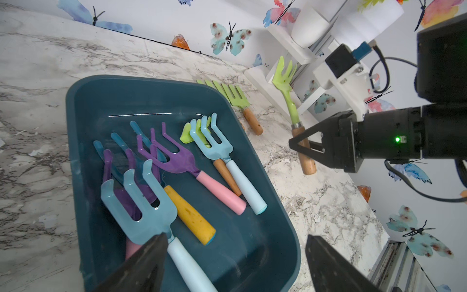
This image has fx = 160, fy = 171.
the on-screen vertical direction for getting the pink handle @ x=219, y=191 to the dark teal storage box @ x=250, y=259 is down
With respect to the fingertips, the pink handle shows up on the left side of the frame.
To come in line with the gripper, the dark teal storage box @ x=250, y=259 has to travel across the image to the left.
